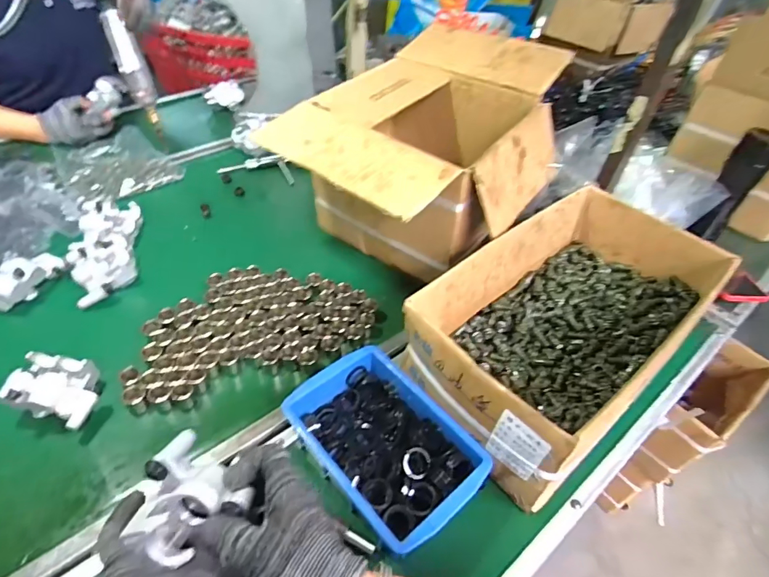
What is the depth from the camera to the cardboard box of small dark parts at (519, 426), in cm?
57.1
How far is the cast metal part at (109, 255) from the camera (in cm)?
68.4
